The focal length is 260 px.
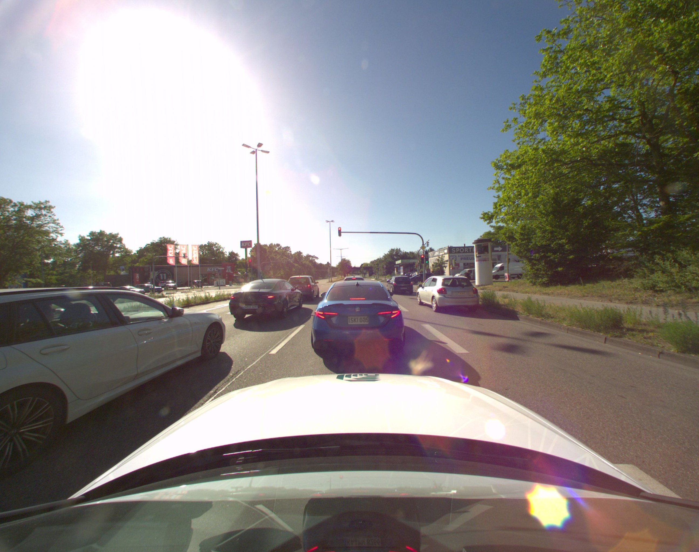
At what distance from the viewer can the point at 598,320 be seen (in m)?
6.17

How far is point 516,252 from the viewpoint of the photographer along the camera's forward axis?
632 inches

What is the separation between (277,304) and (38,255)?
28376mm

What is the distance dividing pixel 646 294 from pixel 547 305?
3533 millimetres

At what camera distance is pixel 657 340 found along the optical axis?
16.5 feet

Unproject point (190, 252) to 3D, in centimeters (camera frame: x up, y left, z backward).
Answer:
(436, 3358, -5363)

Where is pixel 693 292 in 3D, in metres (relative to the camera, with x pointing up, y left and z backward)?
(-0.54, -10.43, -8.04)

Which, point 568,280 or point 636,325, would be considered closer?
point 636,325

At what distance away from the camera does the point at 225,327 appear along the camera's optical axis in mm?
5395

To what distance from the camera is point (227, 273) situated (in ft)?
236

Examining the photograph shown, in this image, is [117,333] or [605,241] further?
[605,241]

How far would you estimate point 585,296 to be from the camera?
11.3 m

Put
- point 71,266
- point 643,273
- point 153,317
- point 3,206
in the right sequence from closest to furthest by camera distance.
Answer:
point 153,317 → point 643,273 → point 3,206 → point 71,266

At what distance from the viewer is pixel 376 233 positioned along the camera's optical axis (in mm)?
24784

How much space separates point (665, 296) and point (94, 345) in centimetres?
1379

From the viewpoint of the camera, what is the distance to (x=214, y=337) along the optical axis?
507 centimetres

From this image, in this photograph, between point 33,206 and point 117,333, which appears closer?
point 117,333

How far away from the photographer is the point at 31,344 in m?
2.28

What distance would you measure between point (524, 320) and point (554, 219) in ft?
27.5

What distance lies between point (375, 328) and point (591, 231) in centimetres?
1453

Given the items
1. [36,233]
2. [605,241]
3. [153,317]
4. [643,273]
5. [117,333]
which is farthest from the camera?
[36,233]

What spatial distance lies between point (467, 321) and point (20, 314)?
360 inches

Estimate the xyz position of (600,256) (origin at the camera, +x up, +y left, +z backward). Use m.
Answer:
(0.88, -12.33, -13.12)
